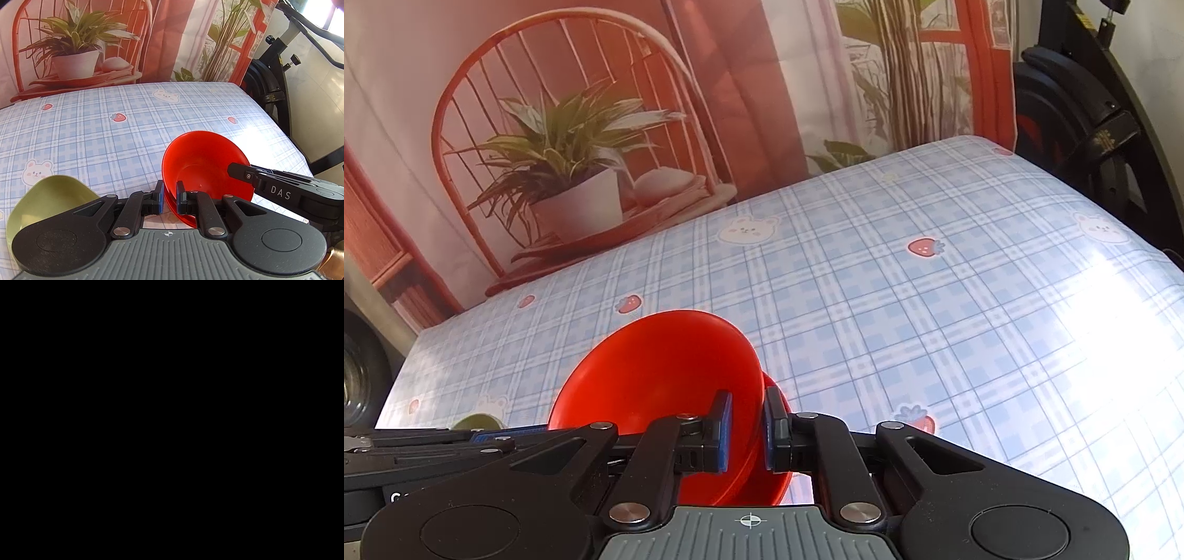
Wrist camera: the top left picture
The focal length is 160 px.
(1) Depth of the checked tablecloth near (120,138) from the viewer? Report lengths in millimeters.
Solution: I'd estimate 282 millimeters.
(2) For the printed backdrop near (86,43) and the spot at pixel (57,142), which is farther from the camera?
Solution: Farther: the printed backdrop near (86,43)
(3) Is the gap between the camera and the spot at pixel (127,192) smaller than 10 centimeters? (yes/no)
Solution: No.
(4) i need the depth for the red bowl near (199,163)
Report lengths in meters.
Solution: 0.210 meters or so.
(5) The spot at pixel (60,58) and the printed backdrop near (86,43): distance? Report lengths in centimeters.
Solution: Just about 8.6 centimeters.
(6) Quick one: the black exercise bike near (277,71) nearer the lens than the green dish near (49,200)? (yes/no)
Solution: No.
